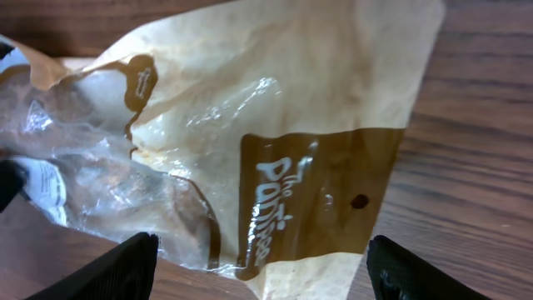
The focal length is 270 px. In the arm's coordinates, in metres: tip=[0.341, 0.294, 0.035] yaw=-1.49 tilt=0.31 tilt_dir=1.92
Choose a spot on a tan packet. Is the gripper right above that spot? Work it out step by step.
Tan packet: at (256, 91)
Going straight down, the gripper lands at: (288, 185)
Gap right in the image ≈ -0.017 m
Gap up in the image ≈ 0.042 m
Image right, in the arm's axes = (cos(yaw), sin(yaw)) = (cos(-1.49), sin(-1.49)) = (0.081, -0.997)
Image up, in the arm's axes = (-sin(yaw), cos(yaw)) = (0.997, 0.081)
Move = gap right · image right + gap up · image up = -0.017 · (0.081, -0.997) + 0.042 · (0.997, 0.081) = (0.040, 0.020) m
Goal = tip + move = (0.341, 0.294) + (0.040, 0.020) = (0.381, 0.314) m
Distance to move = √(0.040² + 0.020²) = 0.045 m
Lined up (within 0.02 m)? 0.045 ≥ 0.02, so no
